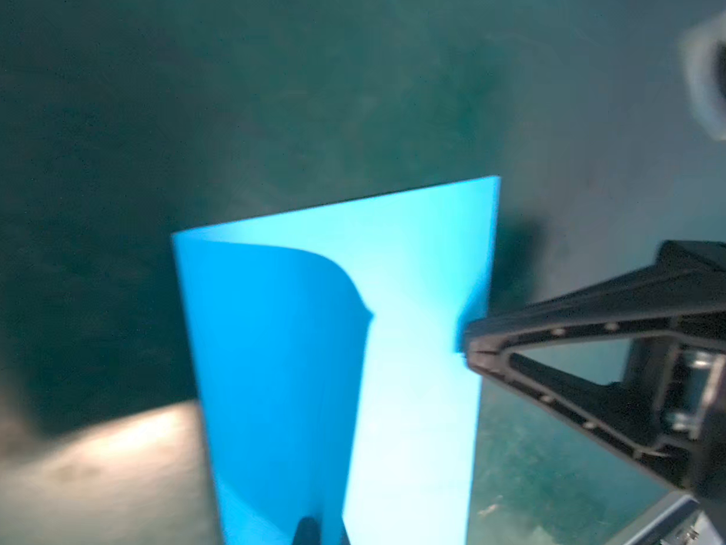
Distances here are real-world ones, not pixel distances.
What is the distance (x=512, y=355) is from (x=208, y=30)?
5.57 inches

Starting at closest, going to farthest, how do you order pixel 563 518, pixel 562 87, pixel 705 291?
pixel 705 291, pixel 562 87, pixel 563 518

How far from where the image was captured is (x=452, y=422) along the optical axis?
181mm

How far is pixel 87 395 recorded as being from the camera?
92 millimetres

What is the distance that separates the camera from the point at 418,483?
0.180 m

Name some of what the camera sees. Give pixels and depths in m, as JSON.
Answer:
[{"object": "sheet", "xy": [414, 404], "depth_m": 0.163}]

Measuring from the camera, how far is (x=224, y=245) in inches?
3.98

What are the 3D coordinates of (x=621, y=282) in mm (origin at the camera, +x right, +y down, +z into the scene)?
(87, 3, 146)

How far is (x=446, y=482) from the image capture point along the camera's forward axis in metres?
0.193

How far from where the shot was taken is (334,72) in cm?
10.7

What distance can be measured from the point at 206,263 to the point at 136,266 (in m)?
0.017

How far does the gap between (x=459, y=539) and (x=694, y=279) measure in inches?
6.39

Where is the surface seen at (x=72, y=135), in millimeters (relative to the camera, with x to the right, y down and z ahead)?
(-61, -27, 77)

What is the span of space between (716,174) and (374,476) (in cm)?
25.7

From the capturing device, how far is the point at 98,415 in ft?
0.309

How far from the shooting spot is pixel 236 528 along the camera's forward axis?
0.129 m

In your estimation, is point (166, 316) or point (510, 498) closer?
point (166, 316)

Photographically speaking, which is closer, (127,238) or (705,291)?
(127,238)
